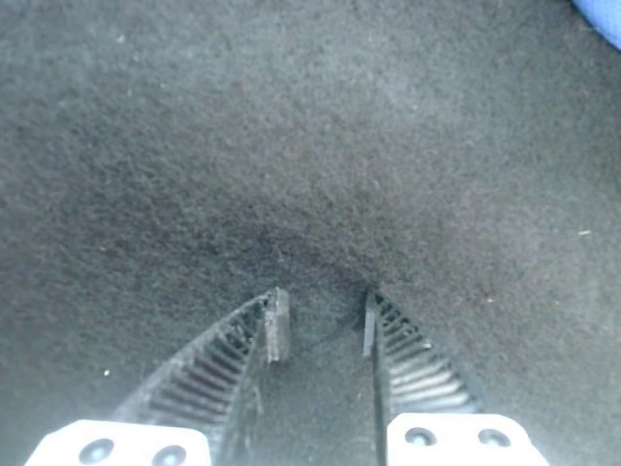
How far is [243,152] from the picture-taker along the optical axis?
100 millimetres

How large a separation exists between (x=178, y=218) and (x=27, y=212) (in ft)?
0.114

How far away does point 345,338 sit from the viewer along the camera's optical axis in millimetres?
103

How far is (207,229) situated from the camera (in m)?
0.101

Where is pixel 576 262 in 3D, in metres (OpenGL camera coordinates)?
(0.062, -0.008, -0.101)

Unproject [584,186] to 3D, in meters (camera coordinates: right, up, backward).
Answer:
(0.064, 0.009, -0.101)

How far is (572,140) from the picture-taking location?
100mm

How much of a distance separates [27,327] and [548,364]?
5.29 inches

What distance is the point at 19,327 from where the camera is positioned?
0.111 m

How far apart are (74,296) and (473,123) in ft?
0.363

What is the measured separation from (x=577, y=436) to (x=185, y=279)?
0.110m

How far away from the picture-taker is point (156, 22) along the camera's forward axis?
102mm

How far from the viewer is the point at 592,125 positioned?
100 millimetres

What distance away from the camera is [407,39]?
10.1cm

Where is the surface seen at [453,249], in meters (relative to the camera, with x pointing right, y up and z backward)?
(0.034, -0.005, -0.101)

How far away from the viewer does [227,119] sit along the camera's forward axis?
0.329 feet
